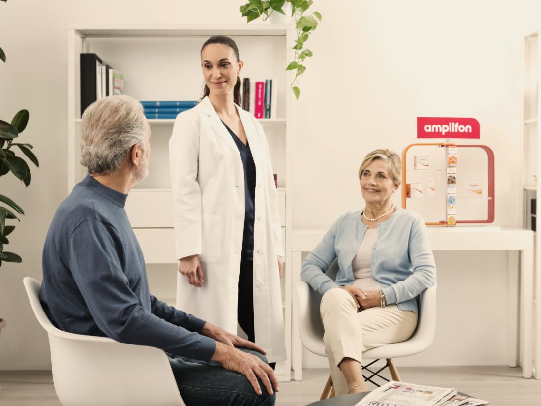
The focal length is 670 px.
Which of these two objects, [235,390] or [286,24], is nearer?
[235,390]

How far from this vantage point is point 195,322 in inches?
80.6

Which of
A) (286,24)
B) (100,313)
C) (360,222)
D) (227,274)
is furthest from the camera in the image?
(286,24)

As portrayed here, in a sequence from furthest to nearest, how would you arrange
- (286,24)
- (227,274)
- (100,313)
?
(286,24) > (227,274) > (100,313)

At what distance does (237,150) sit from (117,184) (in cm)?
85

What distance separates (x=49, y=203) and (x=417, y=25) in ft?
8.05

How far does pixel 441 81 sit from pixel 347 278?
5.35 ft

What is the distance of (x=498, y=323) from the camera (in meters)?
4.07

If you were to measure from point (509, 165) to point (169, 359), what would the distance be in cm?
281

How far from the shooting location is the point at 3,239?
3.54 meters

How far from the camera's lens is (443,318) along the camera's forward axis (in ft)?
13.3

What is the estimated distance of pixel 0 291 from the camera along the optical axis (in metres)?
4.05

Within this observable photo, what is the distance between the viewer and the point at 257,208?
265cm

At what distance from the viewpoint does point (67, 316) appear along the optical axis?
1.82 m

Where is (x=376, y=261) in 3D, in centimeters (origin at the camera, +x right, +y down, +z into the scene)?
(47, 26, 295)

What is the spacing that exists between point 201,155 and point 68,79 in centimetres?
149

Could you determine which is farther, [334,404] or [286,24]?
[286,24]

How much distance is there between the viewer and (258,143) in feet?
9.06

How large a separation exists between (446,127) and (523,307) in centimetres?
115

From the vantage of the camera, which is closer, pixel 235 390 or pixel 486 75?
pixel 235 390

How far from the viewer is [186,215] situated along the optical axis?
2.57 m

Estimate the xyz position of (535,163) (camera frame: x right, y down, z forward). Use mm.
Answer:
(1624, -241, 4039)

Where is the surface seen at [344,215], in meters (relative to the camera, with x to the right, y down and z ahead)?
(0.34, 0.06, 3.11)
